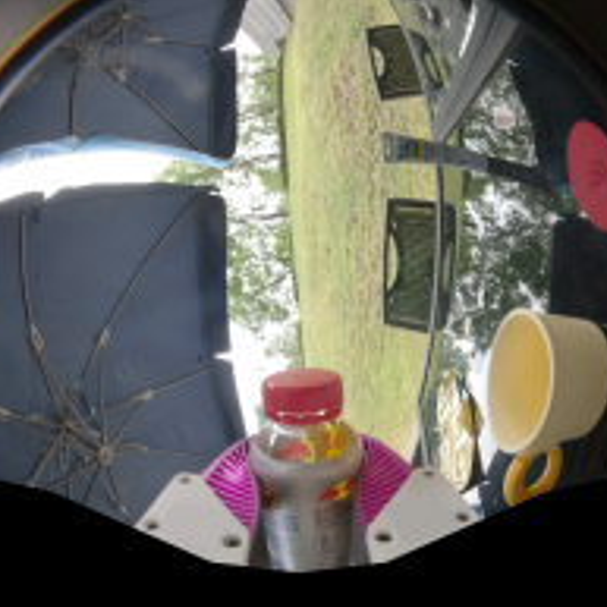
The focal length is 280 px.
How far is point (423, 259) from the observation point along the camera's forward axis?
89.0 centimetres

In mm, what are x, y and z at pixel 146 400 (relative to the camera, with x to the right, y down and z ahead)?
(-1076, 647, 1569)

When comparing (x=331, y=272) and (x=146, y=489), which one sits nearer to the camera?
(x=146, y=489)

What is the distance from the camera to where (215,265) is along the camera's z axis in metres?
1.848

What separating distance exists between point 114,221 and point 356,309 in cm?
334.2

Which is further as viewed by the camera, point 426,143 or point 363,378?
point 363,378

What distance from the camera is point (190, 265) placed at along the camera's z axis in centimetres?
180.5

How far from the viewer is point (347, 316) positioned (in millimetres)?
4208

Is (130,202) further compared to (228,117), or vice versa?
(228,117)

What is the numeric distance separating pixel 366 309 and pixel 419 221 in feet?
9.622

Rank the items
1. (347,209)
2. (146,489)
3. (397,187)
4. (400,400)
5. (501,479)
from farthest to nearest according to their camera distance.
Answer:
1. (347,209)
2. (400,400)
3. (397,187)
4. (146,489)
5. (501,479)

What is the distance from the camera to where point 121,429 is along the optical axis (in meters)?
1.351

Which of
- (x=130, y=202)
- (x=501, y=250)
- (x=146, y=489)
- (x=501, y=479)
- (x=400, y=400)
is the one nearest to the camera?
(x=501, y=479)

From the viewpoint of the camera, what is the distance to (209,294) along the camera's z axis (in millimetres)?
1921

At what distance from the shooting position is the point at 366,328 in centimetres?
377.8

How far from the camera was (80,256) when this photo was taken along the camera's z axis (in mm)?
1067

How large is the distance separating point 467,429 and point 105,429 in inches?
71.53

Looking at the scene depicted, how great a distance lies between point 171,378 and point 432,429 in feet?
5.792

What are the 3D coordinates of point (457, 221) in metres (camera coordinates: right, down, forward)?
(0.324, -0.178, 0.496)

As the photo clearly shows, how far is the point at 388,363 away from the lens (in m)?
3.379

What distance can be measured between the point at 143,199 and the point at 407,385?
3.207 meters

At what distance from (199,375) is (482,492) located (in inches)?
82.41

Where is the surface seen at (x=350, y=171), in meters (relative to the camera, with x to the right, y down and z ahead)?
(0.672, -1.895, 3.571)
